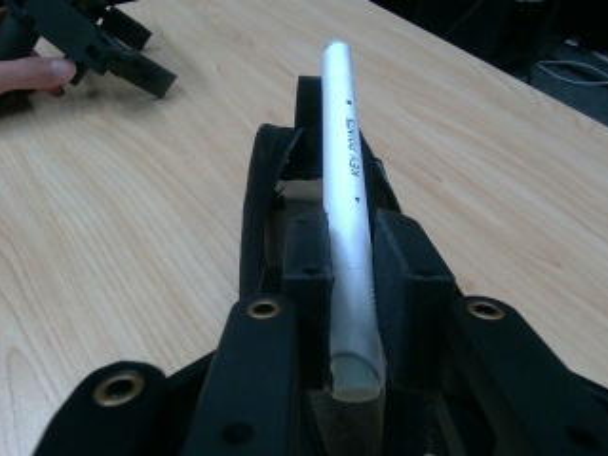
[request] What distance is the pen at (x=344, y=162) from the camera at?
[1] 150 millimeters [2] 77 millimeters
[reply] 1
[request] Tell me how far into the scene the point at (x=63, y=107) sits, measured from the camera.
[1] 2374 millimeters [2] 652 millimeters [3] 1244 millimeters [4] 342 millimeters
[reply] 4
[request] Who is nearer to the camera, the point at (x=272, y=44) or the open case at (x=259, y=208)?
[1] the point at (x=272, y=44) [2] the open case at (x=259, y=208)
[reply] 2
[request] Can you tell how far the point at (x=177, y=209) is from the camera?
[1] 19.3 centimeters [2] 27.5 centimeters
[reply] 2
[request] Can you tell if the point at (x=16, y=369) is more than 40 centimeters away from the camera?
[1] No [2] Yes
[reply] 1
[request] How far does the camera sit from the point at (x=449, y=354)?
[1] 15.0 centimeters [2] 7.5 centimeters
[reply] 2
